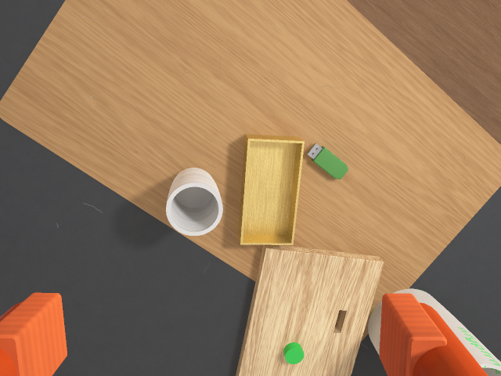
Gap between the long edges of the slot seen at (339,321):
0.9 cm
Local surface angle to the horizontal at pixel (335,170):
0°
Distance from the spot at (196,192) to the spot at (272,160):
8.3 cm
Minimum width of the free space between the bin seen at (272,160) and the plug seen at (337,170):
0.9 cm
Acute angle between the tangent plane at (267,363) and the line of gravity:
90°
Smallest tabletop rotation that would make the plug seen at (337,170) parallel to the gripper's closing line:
39°
